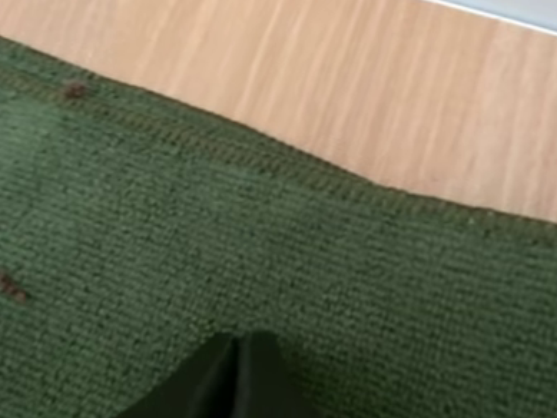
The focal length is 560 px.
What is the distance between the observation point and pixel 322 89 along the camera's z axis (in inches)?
5.59

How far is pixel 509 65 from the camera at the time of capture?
0.138 meters

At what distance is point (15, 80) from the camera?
0.152 m

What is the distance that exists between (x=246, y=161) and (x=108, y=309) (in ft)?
0.156

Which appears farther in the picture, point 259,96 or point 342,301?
point 259,96

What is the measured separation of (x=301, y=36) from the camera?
147mm

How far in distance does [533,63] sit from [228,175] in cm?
8.3

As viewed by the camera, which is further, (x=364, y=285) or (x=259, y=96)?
(x=259, y=96)

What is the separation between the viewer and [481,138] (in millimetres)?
134

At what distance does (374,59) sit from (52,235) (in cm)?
9.1

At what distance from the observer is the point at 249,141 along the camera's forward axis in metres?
0.139

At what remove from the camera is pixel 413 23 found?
0.145m

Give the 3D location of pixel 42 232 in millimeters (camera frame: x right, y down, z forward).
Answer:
(-57, 6, 136)

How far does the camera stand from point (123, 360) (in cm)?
12.4

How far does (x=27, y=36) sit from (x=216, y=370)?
114 mm

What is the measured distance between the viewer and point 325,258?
4.91 inches

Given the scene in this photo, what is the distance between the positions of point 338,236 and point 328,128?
0.030 metres

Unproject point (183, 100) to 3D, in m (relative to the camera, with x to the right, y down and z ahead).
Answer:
(-0.024, -0.028, 0.146)

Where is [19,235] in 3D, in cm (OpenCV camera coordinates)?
(-6.2, 0.6, 13.7)

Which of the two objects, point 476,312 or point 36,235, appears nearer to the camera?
point 476,312
